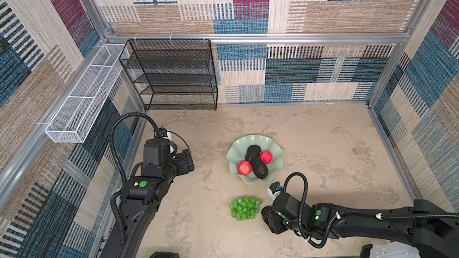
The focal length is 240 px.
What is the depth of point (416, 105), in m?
0.942
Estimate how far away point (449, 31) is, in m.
0.775
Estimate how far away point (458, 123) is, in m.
0.753
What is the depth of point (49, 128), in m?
0.644
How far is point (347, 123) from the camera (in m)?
1.148
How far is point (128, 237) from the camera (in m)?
0.448
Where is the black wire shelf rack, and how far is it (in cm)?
(179, 73), 112.3 cm
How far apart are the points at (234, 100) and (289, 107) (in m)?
0.289
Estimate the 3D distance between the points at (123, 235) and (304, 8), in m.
0.905
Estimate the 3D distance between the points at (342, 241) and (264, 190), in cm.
31.9
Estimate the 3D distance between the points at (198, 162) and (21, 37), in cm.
67.0
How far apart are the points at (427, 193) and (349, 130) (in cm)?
38.3
